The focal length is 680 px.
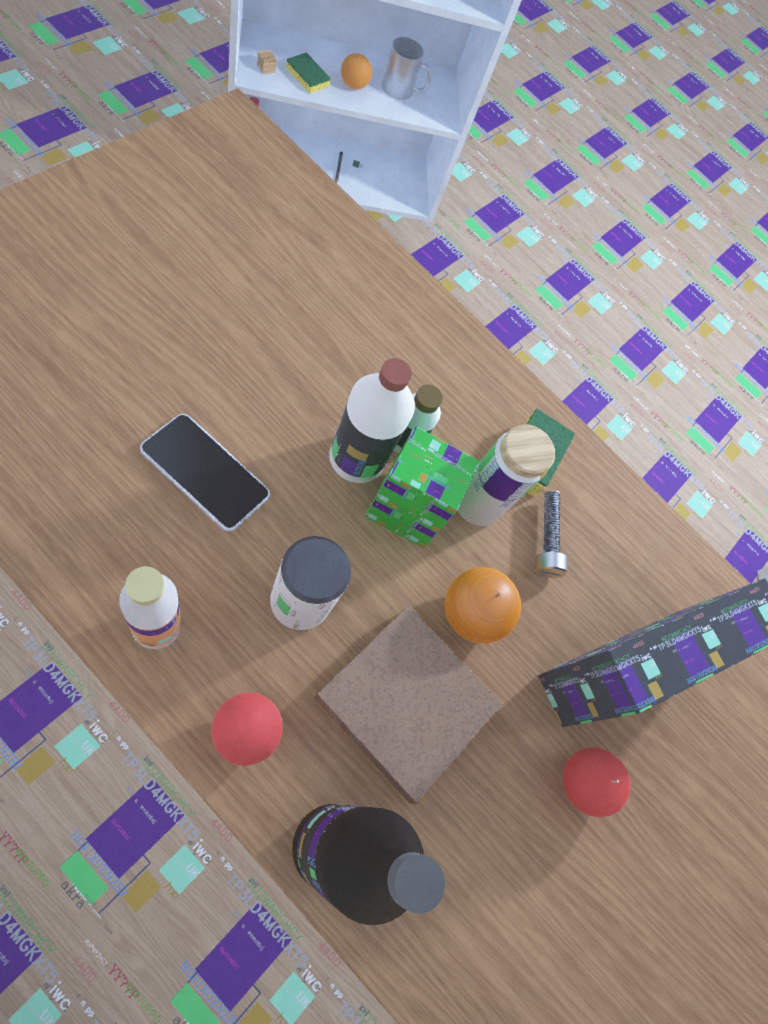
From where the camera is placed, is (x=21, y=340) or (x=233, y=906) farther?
(x=233, y=906)

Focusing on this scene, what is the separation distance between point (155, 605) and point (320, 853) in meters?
0.238

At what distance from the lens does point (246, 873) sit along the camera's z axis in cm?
125.3

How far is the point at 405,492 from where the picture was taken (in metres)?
0.709

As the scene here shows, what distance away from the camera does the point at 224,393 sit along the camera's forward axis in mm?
816

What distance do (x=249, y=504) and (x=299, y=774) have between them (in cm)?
29.0

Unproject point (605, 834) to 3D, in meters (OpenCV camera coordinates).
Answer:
(0.237, 0.345, 0.729)

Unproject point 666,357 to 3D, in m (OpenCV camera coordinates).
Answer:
(0.827, -0.452, 1.997)

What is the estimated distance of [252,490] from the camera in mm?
770

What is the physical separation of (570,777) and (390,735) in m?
0.193

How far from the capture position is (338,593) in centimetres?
63.2

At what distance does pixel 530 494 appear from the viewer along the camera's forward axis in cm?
86.3

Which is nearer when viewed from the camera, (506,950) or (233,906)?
(506,950)

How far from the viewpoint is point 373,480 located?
82.0 centimetres

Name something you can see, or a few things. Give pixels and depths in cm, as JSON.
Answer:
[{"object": "box", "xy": [660, 658], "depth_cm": 65.1}, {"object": "bottle", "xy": [366, 863], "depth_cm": 45.0}]

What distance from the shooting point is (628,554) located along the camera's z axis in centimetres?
86.8

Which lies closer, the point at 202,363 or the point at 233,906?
the point at 202,363

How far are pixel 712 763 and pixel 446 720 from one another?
1.098 feet
